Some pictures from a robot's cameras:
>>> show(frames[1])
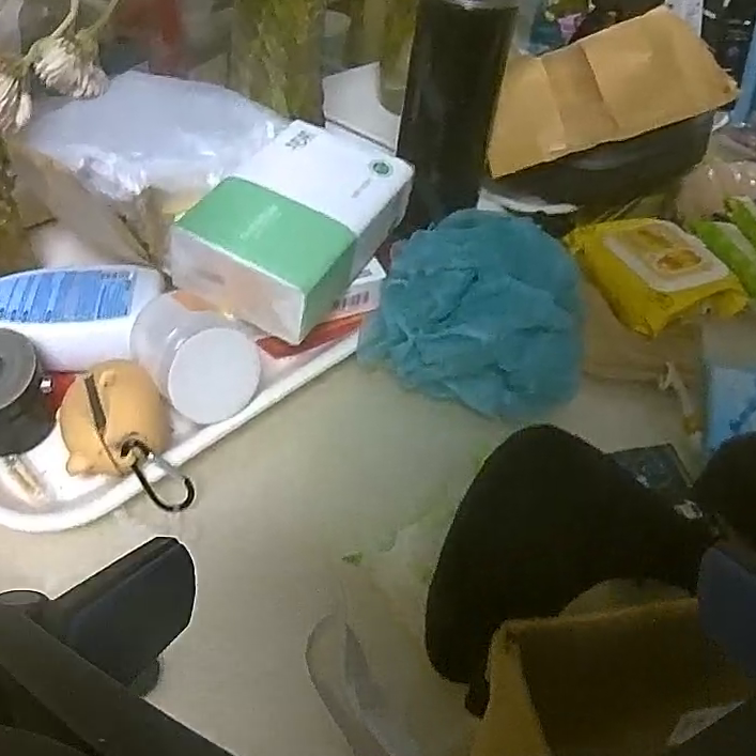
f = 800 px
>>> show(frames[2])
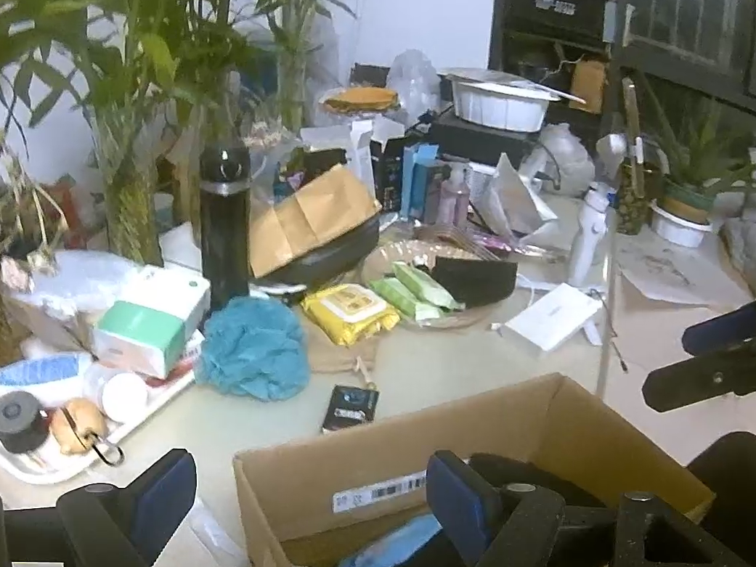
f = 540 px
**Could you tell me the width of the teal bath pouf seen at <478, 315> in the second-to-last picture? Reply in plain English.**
Maybe 117 mm.

